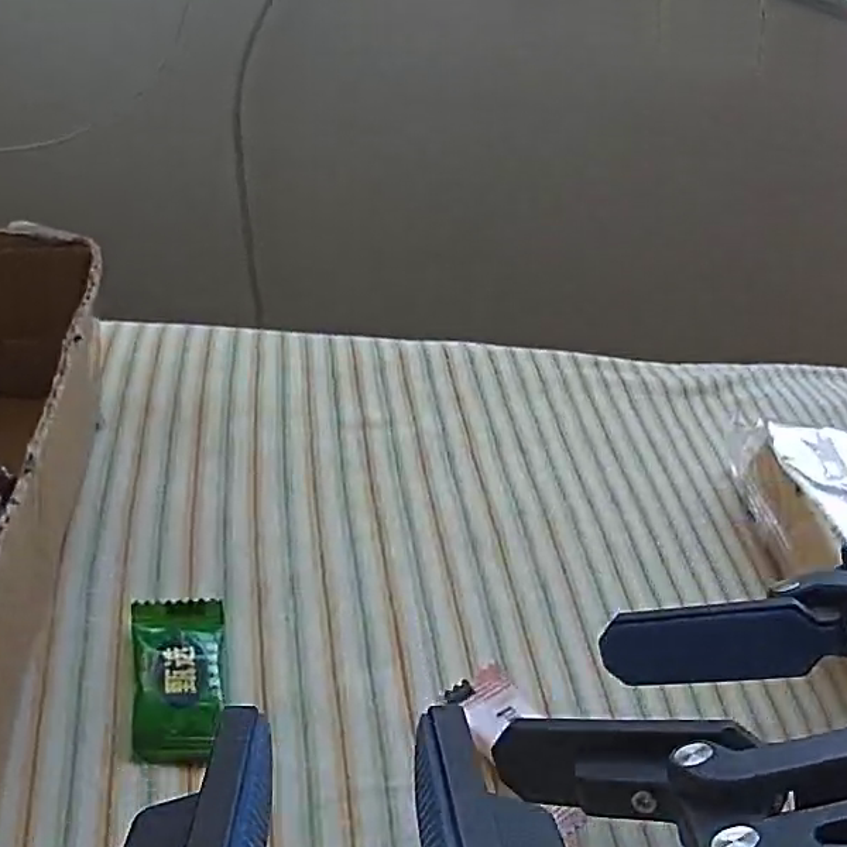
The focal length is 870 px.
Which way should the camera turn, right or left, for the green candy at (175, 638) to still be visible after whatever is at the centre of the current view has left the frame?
left
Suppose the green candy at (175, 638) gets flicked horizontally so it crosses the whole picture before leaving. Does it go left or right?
right
